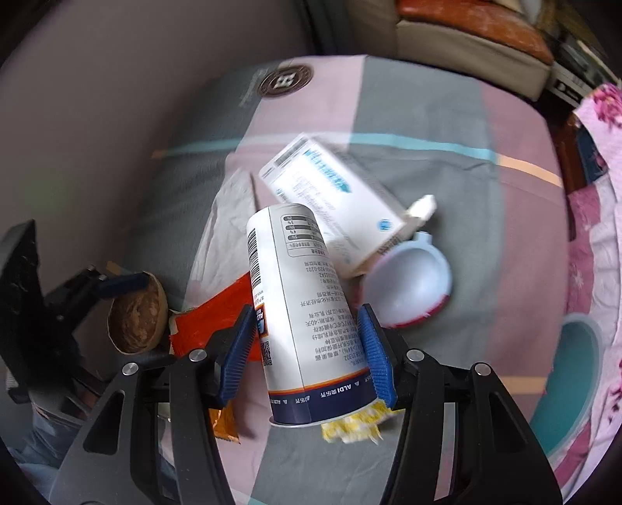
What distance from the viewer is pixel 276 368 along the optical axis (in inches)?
3.70

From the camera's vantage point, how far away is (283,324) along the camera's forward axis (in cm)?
10.0

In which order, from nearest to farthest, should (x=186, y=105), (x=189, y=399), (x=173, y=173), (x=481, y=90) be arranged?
1. (x=189, y=399)
2. (x=481, y=90)
3. (x=173, y=173)
4. (x=186, y=105)

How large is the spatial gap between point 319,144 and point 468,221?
14.7cm

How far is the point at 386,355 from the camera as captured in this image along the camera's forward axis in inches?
3.04

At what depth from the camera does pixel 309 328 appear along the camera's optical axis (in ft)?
0.321

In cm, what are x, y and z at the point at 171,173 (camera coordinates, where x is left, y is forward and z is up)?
(19.5, 29.1, 11.1)

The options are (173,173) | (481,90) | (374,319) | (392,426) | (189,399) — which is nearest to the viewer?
(189,399)

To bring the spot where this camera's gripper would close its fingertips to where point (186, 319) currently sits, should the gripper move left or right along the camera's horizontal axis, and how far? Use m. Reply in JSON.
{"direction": "left", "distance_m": 0.098}

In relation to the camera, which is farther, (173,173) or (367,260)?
(173,173)

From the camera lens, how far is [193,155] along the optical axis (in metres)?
0.285

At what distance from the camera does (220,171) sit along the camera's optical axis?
0.260m

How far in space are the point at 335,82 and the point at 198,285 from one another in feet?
0.964

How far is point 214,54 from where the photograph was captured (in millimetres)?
415

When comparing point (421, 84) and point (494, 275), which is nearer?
point (494, 275)

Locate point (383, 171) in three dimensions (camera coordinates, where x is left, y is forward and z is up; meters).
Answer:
(-0.070, 0.202, 0.073)

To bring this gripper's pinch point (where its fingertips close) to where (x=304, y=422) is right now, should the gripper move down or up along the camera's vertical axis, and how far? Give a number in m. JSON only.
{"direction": "down", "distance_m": 0.034}

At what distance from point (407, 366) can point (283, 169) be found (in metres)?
0.187

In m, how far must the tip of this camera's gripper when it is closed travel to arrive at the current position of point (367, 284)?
0.054

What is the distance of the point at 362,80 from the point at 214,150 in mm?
211

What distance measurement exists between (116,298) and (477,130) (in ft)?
1.529

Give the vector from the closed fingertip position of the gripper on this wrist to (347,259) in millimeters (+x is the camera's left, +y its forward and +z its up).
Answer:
(-29, 45, 30)

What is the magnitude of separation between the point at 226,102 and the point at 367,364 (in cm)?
37.8

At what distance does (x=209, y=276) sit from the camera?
227 mm

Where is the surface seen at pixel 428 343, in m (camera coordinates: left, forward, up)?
(-0.093, 0.158, -0.072)

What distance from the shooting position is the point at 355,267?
6.74 inches

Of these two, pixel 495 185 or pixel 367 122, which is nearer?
pixel 495 185
